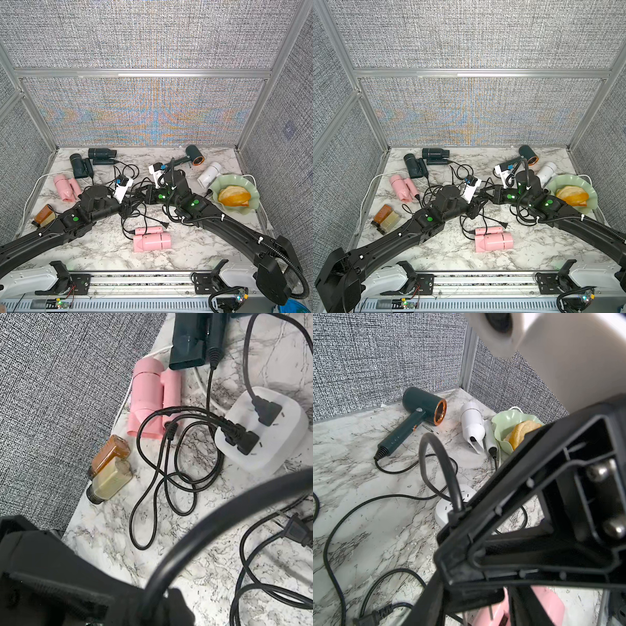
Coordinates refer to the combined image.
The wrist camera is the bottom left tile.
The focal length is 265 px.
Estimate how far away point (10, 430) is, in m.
0.629
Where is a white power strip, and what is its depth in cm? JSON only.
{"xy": [263, 432], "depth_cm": 33.8}
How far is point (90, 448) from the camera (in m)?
0.751
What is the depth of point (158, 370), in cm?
55.5
